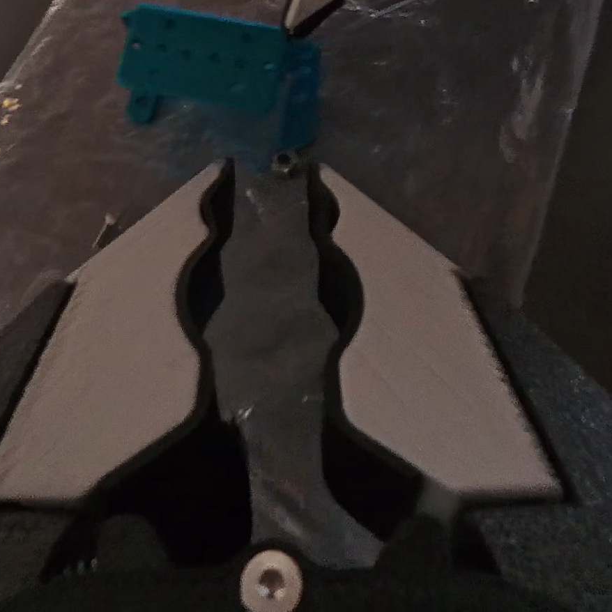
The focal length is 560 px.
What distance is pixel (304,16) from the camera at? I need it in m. 0.120 m
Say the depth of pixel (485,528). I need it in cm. 6.6 cm
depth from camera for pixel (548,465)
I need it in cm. 7.1 cm
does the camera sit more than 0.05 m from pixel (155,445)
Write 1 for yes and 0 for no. 1
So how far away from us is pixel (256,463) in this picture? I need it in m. 0.155 m
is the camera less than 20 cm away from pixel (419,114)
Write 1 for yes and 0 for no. 1
